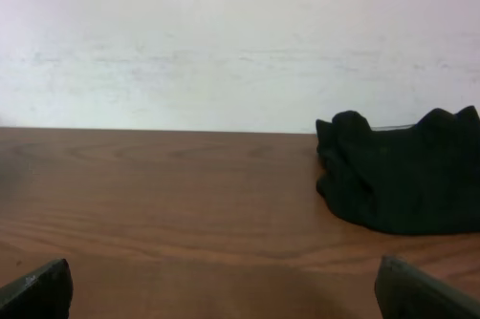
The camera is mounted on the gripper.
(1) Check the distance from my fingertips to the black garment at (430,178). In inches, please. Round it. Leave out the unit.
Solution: 16
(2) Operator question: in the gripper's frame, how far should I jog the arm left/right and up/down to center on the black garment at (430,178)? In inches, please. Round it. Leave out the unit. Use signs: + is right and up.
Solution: (10, -4)
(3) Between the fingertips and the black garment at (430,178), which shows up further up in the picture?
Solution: the black garment at (430,178)
